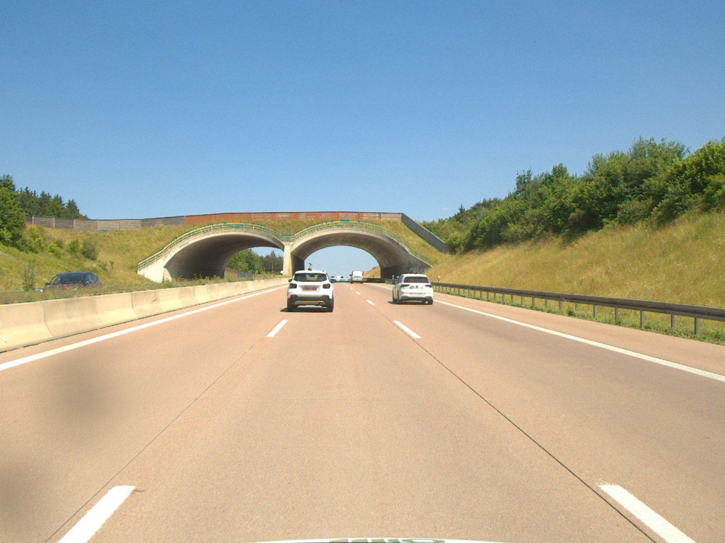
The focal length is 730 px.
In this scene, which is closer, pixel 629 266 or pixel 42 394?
pixel 42 394

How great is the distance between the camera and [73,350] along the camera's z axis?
1348cm

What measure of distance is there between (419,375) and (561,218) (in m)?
55.7

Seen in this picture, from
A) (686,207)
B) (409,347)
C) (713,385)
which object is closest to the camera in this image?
(713,385)

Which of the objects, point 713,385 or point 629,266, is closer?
point 713,385

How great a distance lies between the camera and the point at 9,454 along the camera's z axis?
5954 millimetres

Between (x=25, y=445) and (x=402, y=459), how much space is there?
317cm

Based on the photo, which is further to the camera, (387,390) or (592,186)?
(592,186)

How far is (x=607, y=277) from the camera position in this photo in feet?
123

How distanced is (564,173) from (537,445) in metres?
72.0

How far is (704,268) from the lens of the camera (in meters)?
29.3

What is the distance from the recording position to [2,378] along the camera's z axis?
33.0 feet

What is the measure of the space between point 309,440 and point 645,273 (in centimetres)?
2814

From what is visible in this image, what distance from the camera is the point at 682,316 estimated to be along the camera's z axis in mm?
21013

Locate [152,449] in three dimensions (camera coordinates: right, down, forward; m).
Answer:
(-1.78, 1.44, 6.17)

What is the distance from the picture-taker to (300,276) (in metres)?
25.8

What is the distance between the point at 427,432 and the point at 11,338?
1000 centimetres

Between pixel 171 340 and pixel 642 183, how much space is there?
42344mm

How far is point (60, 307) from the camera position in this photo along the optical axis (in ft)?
54.7

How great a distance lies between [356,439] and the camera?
6630 mm

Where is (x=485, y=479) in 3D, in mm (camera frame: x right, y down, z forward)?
(912, 1480, 5469)

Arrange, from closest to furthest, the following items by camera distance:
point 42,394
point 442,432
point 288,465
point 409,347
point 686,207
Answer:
point 288,465 → point 442,432 → point 42,394 → point 409,347 → point 686,207

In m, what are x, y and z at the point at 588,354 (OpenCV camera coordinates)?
(4.21, 1.47, 13.72)
